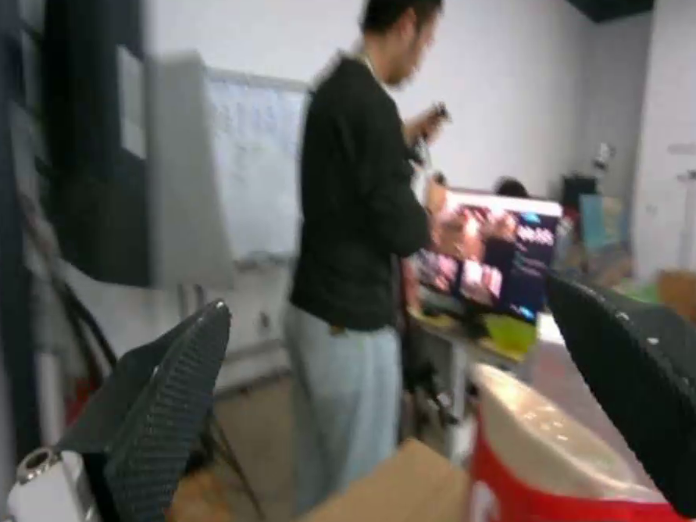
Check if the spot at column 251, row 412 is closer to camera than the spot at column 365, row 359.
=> No
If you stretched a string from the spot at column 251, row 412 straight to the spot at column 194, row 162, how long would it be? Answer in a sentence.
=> From the spot at column 251, row 412 to the spot at column 194, row 162 it is 1.48 m.
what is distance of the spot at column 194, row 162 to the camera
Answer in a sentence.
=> Measured from the camera, the spot at column 194, row 162 is 1.25 m away.
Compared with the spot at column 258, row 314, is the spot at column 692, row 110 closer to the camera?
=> No
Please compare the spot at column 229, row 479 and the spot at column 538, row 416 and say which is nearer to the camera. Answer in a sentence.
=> Of the spot at column 229, row 479 and the spot at column 538, row 416, the shallower in depth is the spot at column 538, row 416.
